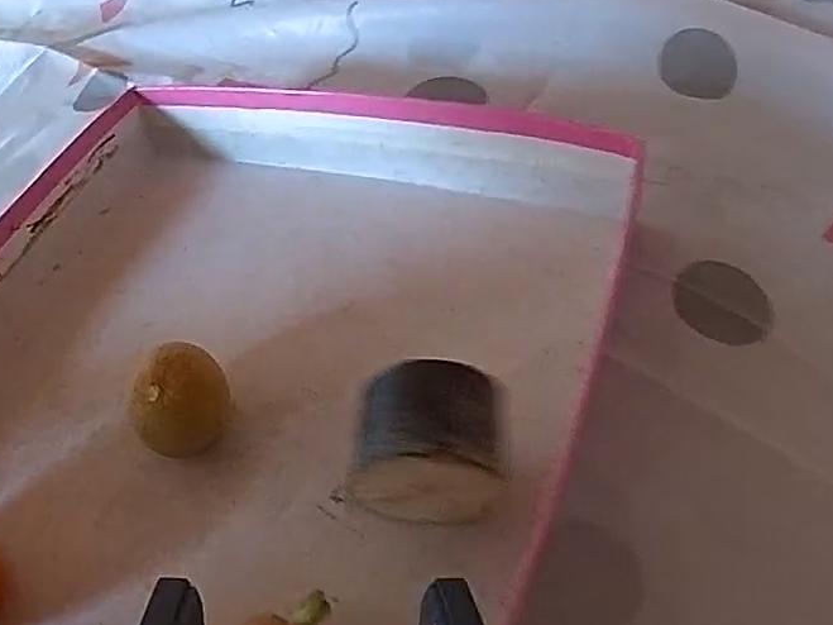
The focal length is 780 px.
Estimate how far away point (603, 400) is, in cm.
18.5
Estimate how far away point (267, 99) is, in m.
0.251
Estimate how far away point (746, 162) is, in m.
0.226
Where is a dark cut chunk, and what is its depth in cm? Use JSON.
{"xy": [429, 445], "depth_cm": 15.6}
